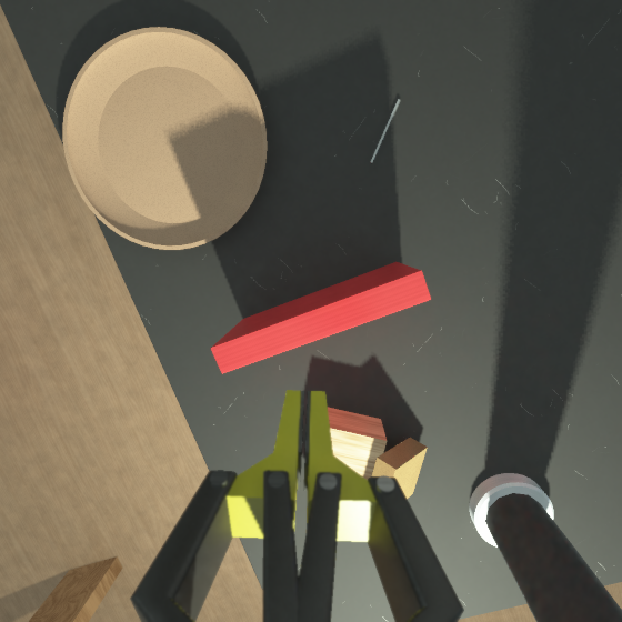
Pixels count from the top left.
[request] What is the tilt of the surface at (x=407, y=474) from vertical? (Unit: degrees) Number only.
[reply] 38
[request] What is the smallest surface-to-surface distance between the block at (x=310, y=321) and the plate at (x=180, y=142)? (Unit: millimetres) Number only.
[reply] 91
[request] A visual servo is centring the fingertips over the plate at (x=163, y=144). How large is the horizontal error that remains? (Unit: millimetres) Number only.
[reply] 223
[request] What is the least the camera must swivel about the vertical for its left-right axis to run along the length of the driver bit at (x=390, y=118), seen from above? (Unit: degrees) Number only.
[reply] 67
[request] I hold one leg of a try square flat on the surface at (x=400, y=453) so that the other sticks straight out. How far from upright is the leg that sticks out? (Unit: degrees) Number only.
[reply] 90
